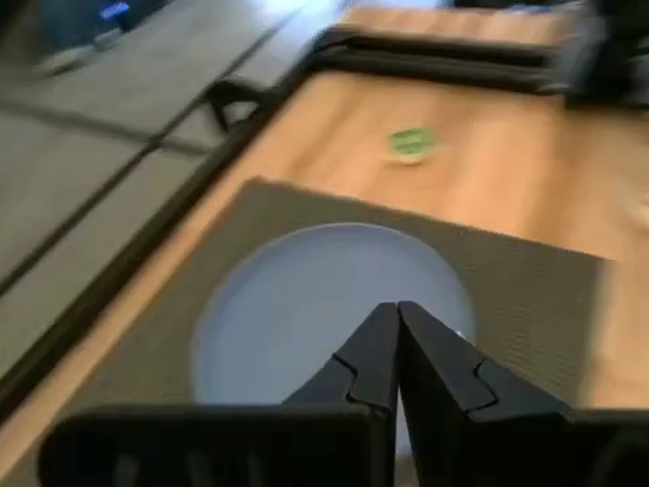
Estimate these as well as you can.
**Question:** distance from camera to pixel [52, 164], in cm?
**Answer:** About 219 cm

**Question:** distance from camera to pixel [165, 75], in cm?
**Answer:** About 258 cm

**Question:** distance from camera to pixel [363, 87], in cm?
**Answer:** About 58 cm

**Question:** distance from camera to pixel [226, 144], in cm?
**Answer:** About 54 cm

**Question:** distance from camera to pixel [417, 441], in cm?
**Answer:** About 8 cm

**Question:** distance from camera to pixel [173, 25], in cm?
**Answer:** About 304 cm

